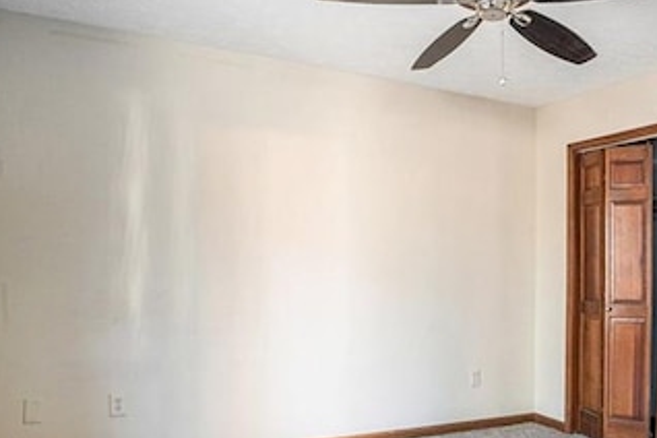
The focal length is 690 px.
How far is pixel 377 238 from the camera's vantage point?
15.0ft

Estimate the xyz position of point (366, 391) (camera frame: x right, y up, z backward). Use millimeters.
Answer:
(259, -1138, -4472)

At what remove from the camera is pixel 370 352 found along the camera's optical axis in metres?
4.50

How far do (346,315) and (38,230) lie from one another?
1786 mm

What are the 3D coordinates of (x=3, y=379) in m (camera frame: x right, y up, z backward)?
(-1.60, -0.82, -3.71)

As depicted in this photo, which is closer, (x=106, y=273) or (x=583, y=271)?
(x=106, y=273)

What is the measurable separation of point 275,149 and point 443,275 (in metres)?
1.42

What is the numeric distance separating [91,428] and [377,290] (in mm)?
1846

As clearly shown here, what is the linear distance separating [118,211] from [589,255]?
9.91ft

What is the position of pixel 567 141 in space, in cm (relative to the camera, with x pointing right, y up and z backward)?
(171, 56, -480)

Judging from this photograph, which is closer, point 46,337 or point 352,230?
point 46,337

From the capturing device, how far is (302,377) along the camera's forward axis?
170 inches

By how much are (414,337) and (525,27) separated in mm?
2440

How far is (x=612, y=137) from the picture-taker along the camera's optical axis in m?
4.37

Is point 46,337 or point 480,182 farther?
point 480,182

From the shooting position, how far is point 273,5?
346 cm

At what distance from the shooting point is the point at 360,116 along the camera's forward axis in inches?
181

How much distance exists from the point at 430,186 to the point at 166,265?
5.98 ft

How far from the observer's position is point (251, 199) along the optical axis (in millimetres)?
4264

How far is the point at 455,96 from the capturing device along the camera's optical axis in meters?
4.88

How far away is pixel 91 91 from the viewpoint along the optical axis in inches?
157
